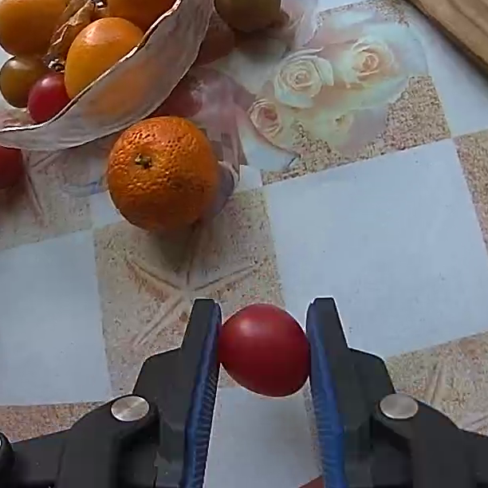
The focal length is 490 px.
Operator: If you rotated this photo by 180 degrees, would the big orange seen at (163, 171) be the lower of the two, compared with the red tomato seen at (261, 340)?
Robot: Yes
Operator: Suppose I rotate this shot 90° clockwise to make it portrait. Will the big orange seen at (163, 171) sit higher or lower in the frame than the red tomato seen at (261, 340)?
Robot: Higher
Operator: Which way would a fan aimed from the red tomato seen at (261, 340) at the big orange seen at (163, 171) push the air, right or left as seen by the camera?
Robot: Left
